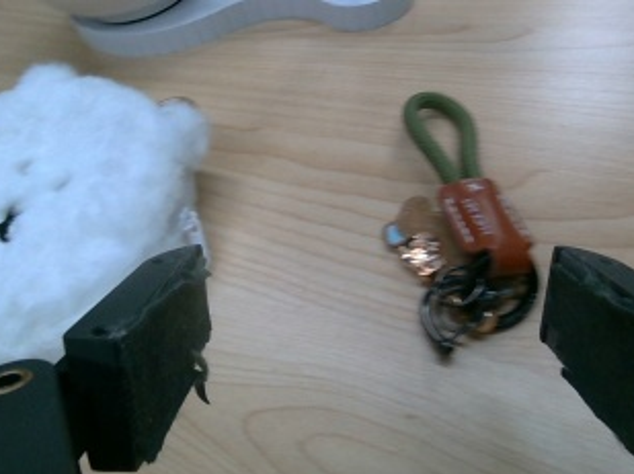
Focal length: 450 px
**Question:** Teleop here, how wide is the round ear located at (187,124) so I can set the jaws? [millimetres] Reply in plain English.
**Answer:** Measured across, the round ear located at (187,124) comes to 16mm.

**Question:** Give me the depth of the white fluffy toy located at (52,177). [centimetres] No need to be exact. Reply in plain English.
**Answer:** Along the camera's viewing axis, the white fluffy toy located at (52,177) is 19cm out.

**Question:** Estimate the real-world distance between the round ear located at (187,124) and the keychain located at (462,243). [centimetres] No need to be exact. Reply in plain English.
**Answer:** The distance separating the round ear located at (187,124) and the keychain located at (462,243) is roughly 12cm.

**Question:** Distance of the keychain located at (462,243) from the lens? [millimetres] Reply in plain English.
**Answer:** The keychain located at (462,243) has a depth from the camera of 146mm.

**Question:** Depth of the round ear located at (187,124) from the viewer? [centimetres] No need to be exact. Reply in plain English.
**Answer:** Relative to the camera, the round ear located at (187,124) sits at a depth of 19cm.

